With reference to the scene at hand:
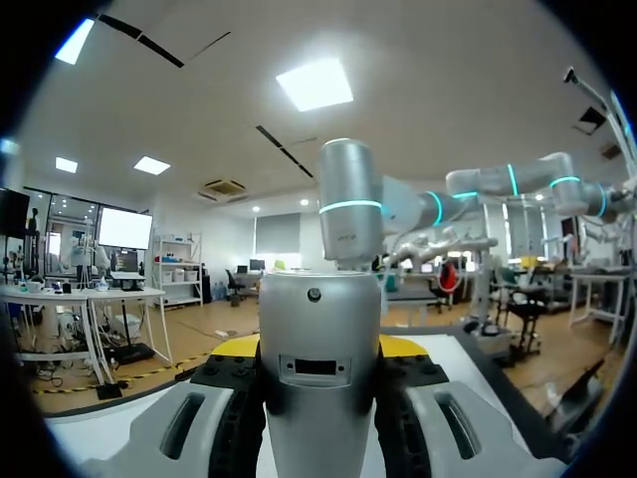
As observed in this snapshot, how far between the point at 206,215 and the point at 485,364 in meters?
5.907

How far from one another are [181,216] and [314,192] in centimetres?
328.4

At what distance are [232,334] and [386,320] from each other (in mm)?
2453

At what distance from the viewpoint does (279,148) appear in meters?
2.747

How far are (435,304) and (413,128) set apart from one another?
349.4cm

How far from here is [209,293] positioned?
183.02 inches

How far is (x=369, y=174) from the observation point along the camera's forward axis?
1.013ft

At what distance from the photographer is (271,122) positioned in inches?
84.85

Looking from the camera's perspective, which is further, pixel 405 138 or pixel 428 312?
pixel 428 312

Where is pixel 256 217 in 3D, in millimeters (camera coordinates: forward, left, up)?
(6213, 2057, 877)

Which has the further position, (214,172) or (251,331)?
(214,172)

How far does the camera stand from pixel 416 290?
1.881 meters

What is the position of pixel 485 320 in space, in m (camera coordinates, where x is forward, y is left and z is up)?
(1.638, -1.707, -0.781)

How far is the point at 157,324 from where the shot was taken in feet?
7.876

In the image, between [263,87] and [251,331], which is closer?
[263,87]

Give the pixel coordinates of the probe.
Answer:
(319, 378)

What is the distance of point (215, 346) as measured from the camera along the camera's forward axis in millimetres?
2125

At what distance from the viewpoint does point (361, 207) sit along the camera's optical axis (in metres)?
0.295
